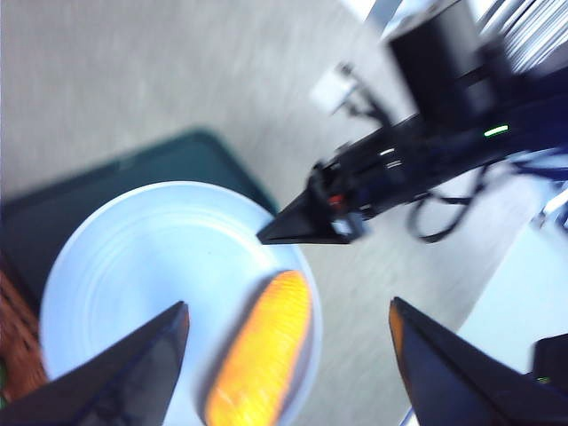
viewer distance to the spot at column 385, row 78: 33in
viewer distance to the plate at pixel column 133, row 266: 12in
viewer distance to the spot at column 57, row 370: 10in
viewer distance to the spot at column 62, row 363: 10in
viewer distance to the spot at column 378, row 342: 19in
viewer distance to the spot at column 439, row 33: 10in
